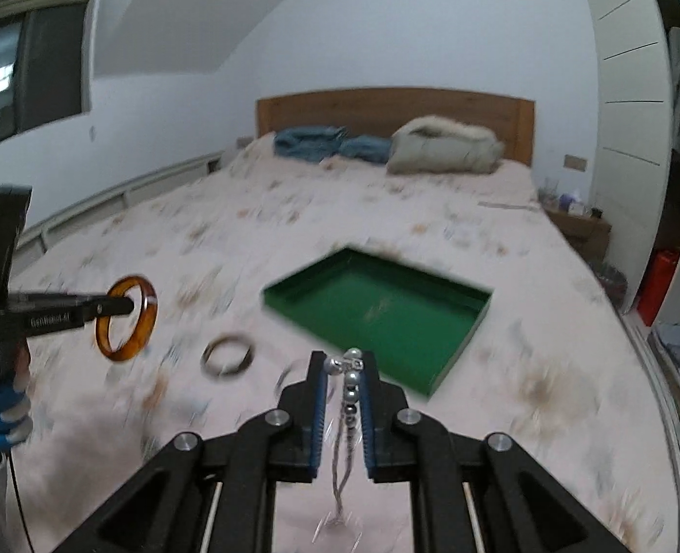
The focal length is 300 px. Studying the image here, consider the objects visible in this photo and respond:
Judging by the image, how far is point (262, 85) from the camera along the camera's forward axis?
6.089 ft

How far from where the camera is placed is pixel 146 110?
4.850 feet

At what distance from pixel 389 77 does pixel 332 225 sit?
138.2cm

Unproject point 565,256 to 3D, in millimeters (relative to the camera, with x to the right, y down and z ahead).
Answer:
(573, -53, 604)

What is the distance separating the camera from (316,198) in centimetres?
105.7

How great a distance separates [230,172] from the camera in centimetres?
160.6

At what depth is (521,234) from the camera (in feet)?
2.420

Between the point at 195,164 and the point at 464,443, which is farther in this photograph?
the point at 195,164

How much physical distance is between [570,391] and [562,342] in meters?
0.099

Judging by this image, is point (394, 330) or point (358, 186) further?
point (358, 186)

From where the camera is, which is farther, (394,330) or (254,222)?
(254,222)

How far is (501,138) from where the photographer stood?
144.2 centimetres

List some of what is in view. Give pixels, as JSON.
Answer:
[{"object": "beaded chain", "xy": [350, 391]}, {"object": "dark bangle", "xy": [228, 357]}]

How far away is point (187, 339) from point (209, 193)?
1083 millimetres

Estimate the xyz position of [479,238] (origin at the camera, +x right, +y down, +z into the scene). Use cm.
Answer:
(35.4, -9.6, 70.1)

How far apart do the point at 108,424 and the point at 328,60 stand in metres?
2.131

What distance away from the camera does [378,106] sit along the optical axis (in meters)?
1.641

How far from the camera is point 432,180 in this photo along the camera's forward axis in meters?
1.230
